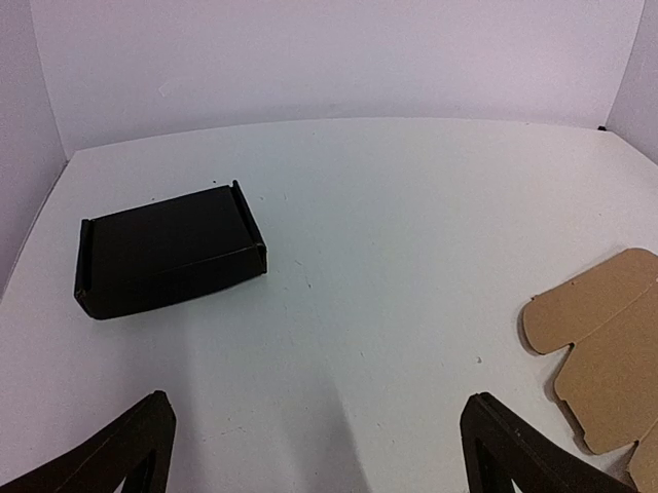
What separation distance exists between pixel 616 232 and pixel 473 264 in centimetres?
23.7

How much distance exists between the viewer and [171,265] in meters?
0.211

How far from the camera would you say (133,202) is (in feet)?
0.995

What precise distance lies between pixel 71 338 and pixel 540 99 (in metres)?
0.791

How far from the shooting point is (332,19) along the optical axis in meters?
0.389

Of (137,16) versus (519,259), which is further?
(137,16)

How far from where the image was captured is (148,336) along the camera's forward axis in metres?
0.202

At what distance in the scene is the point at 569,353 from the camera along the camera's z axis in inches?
7.86

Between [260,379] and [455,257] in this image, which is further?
[455,257]

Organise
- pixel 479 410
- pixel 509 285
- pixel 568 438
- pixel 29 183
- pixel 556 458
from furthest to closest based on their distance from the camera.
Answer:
pixel 29 183 > pixel 509 285 > pixel 568 438 > pixel 479 410 > pixel 556 458

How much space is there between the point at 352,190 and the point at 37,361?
30.2cm

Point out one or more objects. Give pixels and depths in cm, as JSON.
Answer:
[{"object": "black block", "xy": [166, 252], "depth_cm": 22.1}]

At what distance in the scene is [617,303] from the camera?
233 millimetres

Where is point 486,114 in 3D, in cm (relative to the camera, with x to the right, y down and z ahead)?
(30.3, -22.8, 55.8)

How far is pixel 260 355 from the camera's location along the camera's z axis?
0.652 ft

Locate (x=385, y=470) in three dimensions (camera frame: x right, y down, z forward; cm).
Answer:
(3.3, 11.7, 14.9)

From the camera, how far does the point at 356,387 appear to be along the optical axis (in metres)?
0.186

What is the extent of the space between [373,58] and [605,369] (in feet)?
1.484
